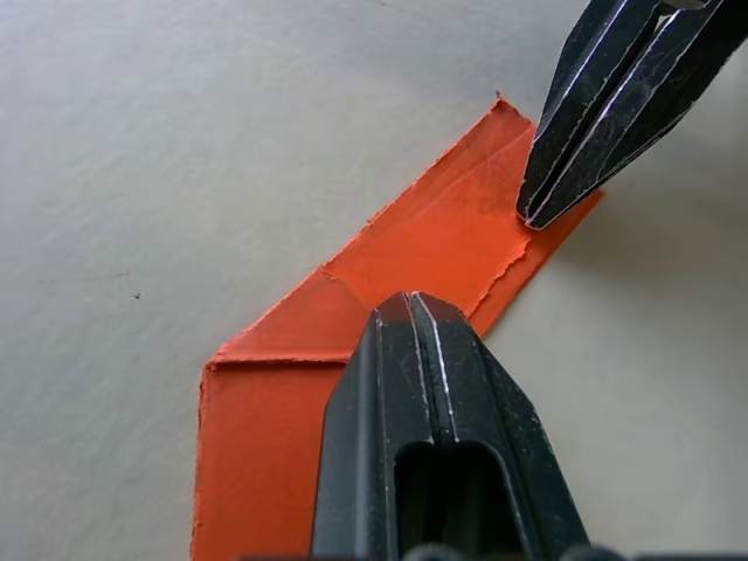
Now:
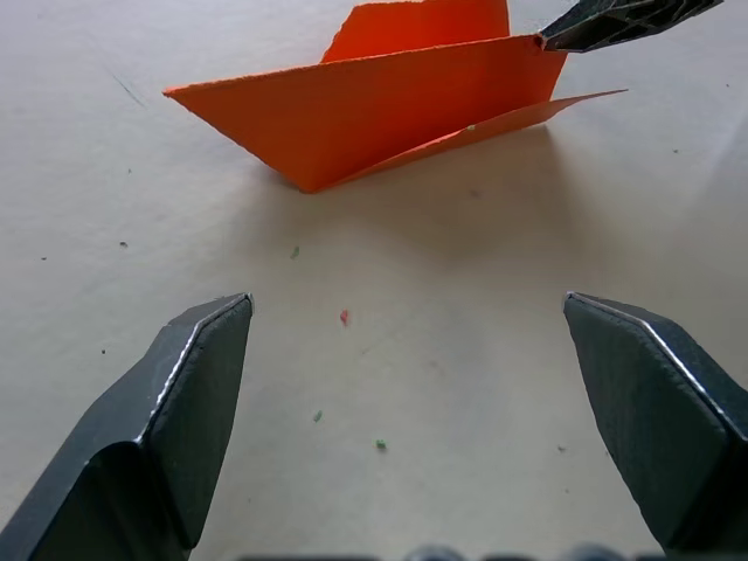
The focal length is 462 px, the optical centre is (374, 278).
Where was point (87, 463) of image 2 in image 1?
on the gripper
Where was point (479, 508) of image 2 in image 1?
out of view
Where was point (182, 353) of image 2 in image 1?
on the gripper
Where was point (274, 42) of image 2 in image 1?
[100, 139]
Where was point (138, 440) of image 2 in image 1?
on the gripper
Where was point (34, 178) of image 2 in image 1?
out of view
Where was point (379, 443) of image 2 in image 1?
out of view
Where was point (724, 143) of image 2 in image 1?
out of view
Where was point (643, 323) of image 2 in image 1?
on the gripper
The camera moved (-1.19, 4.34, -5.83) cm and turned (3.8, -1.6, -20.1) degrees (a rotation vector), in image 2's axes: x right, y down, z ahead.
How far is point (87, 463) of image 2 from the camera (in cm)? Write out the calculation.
Match in image 1: it moves with the camera, so can't triangulate
Depth by eye: about 5.5 cm
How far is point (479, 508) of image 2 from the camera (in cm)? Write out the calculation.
Match in image 1: out of view, so can't triangulate
Depth by eye: about 11.2 cm
